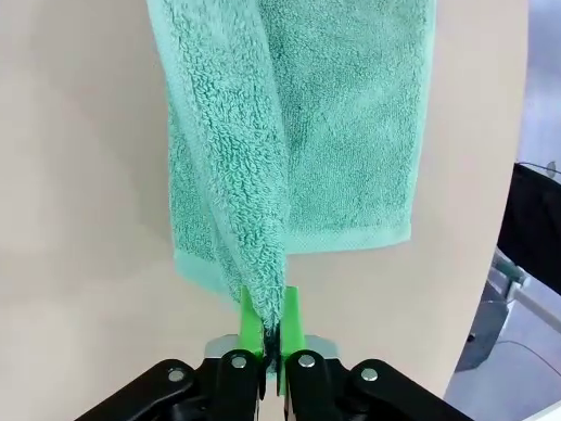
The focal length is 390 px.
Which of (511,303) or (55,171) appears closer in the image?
(55,171)

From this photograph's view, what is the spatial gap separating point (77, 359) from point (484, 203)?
370mm

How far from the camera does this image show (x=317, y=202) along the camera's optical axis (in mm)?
276

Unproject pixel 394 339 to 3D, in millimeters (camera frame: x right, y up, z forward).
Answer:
(107, -118, 341)

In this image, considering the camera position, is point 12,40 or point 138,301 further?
point 138,301

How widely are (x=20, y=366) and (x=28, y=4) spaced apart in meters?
0.276

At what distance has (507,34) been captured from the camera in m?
0.276

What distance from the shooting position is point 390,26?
0.249 meters

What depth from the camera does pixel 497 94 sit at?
29.1 cm

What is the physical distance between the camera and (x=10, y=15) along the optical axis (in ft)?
0.606

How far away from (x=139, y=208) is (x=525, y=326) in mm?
2172

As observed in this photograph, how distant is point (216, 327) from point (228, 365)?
0.194 meters

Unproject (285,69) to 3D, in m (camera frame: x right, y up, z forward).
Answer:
(0.004, 0.090, 0.240)

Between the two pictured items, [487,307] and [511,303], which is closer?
[487,307]

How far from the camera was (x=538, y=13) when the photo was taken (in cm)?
127.4

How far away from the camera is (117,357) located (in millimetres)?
275

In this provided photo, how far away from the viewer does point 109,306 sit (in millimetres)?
261
